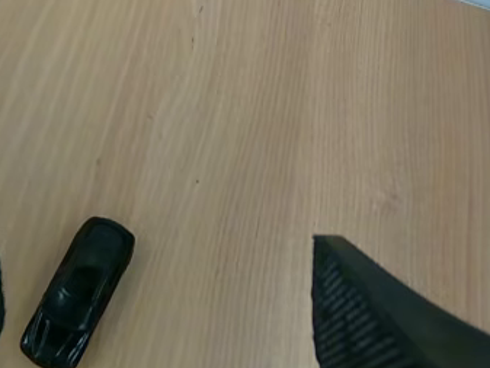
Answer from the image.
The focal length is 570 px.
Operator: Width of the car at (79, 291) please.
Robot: 27mm
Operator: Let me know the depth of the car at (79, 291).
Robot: 245mm
